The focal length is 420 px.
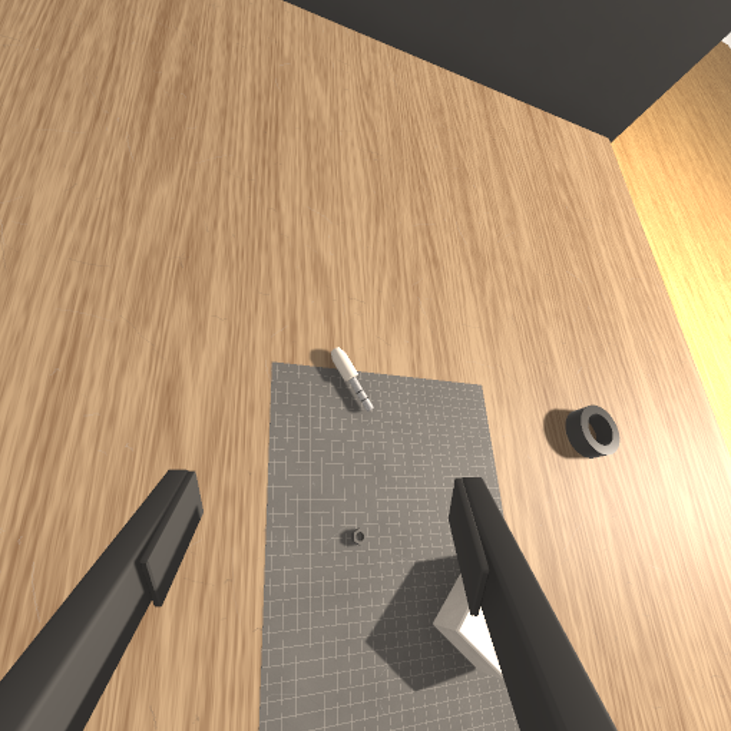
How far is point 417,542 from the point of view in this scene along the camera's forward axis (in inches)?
12.47

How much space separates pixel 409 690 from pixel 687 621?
0.294 meters

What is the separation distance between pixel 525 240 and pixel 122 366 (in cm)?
45.7

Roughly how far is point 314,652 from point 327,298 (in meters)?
0.263

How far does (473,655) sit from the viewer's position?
0.282m

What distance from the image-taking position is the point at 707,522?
0.455 meters

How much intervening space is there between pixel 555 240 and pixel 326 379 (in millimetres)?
383

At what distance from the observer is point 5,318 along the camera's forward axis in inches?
10.34

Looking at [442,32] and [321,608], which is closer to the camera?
[321,608]

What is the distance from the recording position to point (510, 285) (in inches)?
18.66

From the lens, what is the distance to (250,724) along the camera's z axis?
236mm

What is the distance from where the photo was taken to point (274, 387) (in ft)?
1.041

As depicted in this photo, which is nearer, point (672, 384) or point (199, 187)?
point (199, 187)

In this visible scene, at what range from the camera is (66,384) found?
26.3cm

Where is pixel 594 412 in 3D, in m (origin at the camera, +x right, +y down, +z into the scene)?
(0.226, 0.046, 0.421)

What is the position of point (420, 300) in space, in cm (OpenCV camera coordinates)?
(5.3, -6.4, 41.1)
